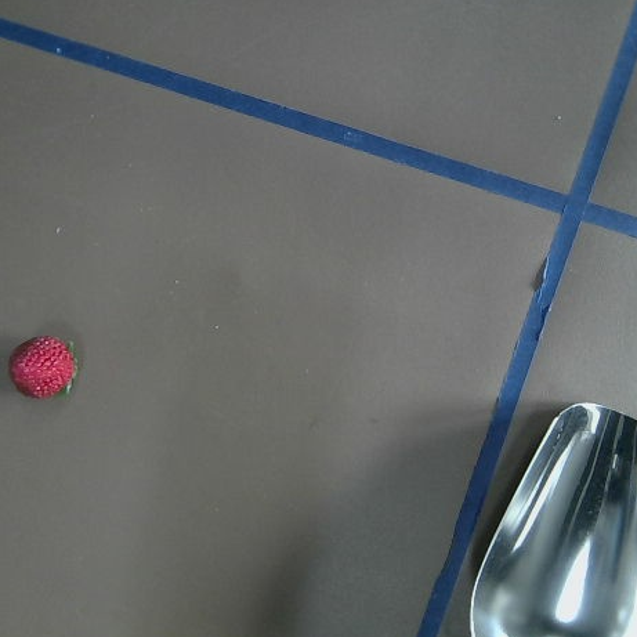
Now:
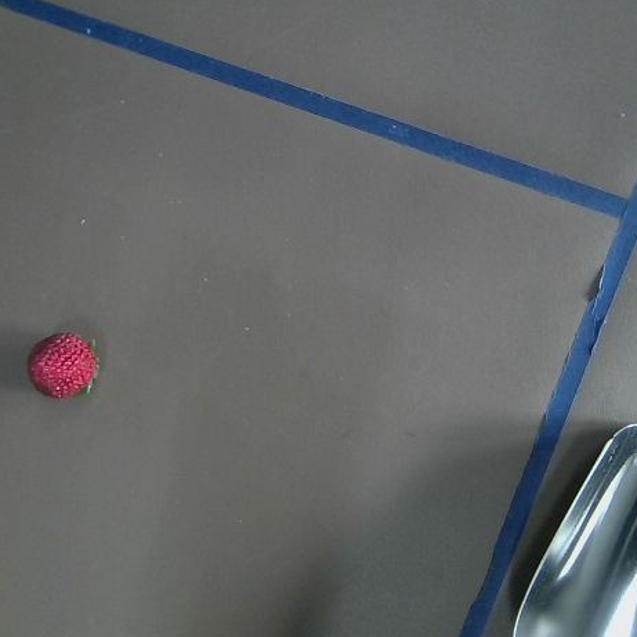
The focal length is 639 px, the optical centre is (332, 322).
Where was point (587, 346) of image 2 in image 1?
[535, 332]
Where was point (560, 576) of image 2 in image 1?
[515, 548]
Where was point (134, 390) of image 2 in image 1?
[112, 388]
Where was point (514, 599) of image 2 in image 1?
[474, 571]
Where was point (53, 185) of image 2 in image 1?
[28, 197]
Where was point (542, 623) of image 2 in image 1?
[500, 593]
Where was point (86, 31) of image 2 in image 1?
[56, 50]
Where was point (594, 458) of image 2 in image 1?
[542, 435]
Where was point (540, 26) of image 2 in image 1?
[481, 37]
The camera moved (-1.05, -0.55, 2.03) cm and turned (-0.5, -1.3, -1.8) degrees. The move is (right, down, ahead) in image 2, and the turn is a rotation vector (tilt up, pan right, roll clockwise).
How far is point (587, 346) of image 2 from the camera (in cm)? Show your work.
Match in image 1: (535, 332)
Lens distortion: small
Without the rotation = (535, 332) rotated by (0.5, 1.3, 1.8) degrees = (551, 333)
Disparity in x = 551 - 587 = -36 px
Pixels from centre = 551 - 332 = 219 px
Depth = (focal length × move right - pixels from centre × move ahead) / disparity = (639 × (-1.05) - 219 × 2.03) / (-36) = (-670.95 - 444.57) / (-36) = -1115.52 / (-36) = 31.0 cm
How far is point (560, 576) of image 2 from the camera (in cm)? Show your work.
Match in image 1: (515, 548)
Lens distortion: small
Without the rotation = (515, 548) rotated by (0.5, 1.3, 1.8) degrees = (523, 549)
Disparity in x = 523 - 560 = -37 px
Pixels from centre = 523 - 332 = 191 px
Depth = (focal length × move right - pixels from centre × move ahead) / disparity = (639 × (-1.05) - 191 × 2.03) / (-37) = (-670.95 - 387.73) / (-37) = -1058.68 / (-37) = 28.6 cm
